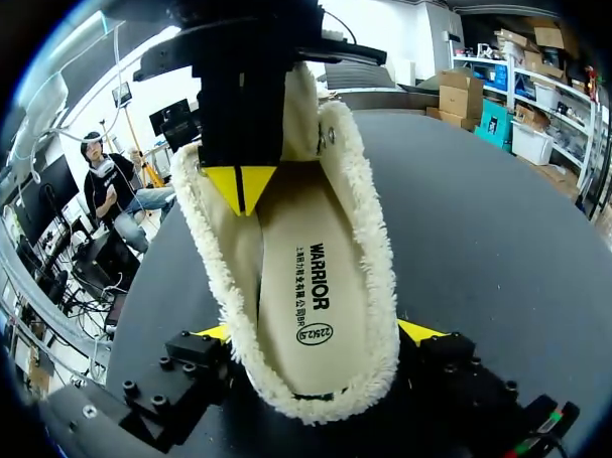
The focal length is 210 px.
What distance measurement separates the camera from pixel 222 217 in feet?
0.367

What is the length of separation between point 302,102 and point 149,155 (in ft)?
11.000

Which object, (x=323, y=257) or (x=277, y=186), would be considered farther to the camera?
(x=277, y=186)

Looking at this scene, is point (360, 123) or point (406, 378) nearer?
point (406, 378)

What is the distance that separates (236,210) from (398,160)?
0.831 feet

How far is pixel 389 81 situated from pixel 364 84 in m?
0.417

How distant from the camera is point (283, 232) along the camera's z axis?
0.458ft

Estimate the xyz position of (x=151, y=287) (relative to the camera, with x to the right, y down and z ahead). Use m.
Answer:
(-0.153, 0.054, 0.162)

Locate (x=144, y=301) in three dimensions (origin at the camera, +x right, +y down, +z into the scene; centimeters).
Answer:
(-15.5, 6.5, 14.9)

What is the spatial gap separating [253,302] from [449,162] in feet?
1.080

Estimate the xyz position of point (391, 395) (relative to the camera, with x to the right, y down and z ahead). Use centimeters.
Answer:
(4.0, 7.8, 7.1)

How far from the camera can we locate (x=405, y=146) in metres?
0.329

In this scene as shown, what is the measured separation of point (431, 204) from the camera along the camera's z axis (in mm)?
187

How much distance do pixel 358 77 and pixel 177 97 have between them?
242.9 centimetres

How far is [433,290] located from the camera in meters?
0.117

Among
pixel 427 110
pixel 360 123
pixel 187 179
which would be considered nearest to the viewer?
pixel 187 179

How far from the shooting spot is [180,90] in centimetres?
208.0

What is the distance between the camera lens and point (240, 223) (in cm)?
12.8

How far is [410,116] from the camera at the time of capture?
1.847 ft

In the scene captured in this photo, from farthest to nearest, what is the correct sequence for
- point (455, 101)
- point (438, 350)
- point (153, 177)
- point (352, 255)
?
1. point (153, 177)
2. point (455, 101)
3. point (352, 255)
4. point (438, 350)

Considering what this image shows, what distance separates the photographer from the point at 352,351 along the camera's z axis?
0.254 feet

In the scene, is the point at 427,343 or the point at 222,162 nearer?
the point at 427,343

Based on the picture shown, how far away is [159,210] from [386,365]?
7.200 feet
